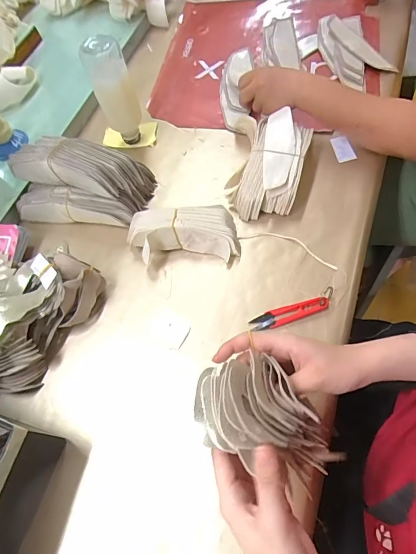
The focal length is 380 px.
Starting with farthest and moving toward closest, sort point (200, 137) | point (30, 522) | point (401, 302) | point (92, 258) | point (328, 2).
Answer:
1. point (401, 302)
2. point (328, 2)
3. point (200, 137)
4. point (92, 258)
5. point (30, 522)

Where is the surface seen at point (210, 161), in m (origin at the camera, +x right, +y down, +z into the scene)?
(0.004, -0.191, 0.624)

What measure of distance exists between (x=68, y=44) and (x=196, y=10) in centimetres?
30.9

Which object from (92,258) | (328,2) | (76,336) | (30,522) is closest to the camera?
(30,522)

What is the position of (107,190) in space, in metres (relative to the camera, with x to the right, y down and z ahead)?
(-0.139, -0.120, 0.522)

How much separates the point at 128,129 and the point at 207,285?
31.5 centimetres

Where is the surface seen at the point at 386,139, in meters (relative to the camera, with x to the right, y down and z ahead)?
(0.252, -0.193, 0.531)

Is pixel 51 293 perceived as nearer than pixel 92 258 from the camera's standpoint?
Yes

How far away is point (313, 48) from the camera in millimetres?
719

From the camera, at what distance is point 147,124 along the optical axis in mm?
680

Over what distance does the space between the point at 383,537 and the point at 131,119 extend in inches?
26.10

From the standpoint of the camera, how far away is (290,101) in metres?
0.582

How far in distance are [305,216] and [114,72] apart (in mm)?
350

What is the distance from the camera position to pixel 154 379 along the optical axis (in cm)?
48.4

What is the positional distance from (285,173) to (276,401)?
1.083 ft

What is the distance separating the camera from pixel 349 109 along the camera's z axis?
21.24 inches

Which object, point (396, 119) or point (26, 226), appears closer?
point (396, 119)

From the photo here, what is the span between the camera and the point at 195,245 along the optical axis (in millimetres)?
537

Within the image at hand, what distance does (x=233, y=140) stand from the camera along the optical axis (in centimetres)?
64.1

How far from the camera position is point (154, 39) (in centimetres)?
80.5

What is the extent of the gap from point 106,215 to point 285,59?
456 mm

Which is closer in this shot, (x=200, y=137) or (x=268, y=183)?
(x=268, y=183)

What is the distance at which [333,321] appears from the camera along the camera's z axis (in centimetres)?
48.7
